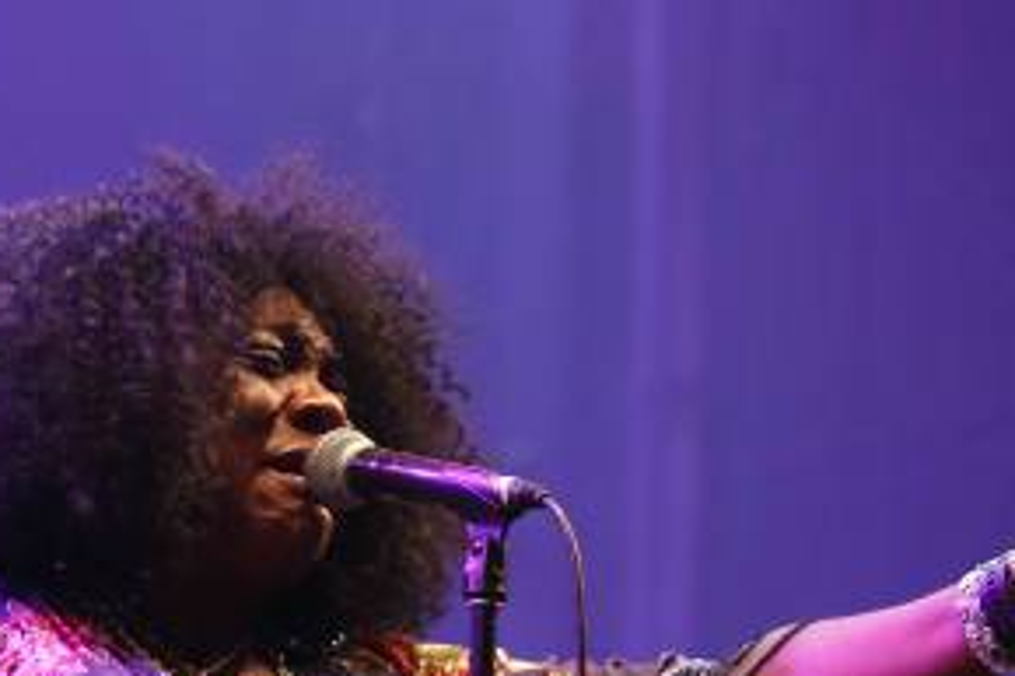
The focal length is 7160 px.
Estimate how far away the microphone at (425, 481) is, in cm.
436.6
